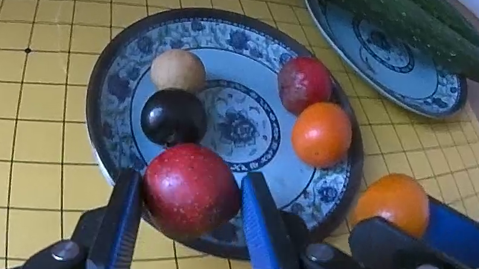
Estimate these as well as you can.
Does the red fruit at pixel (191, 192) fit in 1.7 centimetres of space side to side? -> no
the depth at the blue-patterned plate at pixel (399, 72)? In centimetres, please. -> 26 centimetres
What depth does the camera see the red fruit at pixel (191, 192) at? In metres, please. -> 0.11 metres
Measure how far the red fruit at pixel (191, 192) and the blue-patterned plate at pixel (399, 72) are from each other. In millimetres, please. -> 232 millimetres
